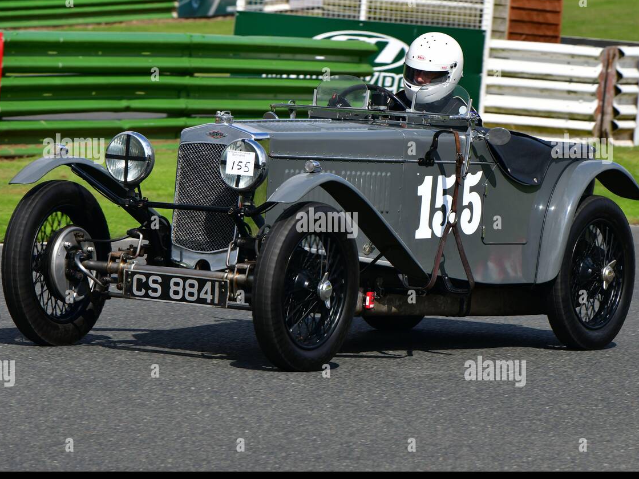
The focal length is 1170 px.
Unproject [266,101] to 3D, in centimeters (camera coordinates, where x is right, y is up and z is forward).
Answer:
(-67, 175, 1475)

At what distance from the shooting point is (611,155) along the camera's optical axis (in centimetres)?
1419

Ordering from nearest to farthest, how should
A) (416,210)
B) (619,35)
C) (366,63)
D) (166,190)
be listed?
(416,210) < (166,190) < (366,63) < (619,35)

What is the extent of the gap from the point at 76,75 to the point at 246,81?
2162mm

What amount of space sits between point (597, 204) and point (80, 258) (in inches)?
122

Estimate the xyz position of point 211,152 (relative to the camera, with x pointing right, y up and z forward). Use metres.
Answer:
(-0.58, 0.47, 6.27)

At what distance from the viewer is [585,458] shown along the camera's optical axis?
4693 millimetres

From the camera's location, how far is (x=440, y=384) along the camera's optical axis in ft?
19.3

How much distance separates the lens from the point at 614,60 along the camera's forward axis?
53.8 feet

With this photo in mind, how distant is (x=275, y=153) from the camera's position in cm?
608

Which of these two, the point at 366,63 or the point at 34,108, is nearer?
the point at 34,108

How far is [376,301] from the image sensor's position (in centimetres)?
636

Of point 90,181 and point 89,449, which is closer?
point 89,449

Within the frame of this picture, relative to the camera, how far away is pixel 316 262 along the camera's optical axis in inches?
234

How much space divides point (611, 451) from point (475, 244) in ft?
7.17

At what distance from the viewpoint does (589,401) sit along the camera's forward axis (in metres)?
5.68

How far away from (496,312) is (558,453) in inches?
89.2

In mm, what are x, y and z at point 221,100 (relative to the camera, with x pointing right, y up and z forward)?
(-1218, 1726, 14461)

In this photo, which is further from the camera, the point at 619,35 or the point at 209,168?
the point at 619,35

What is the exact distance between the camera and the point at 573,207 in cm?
695

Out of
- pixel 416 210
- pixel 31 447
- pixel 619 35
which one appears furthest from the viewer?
pixel 619 35

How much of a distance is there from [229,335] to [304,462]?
2.54m
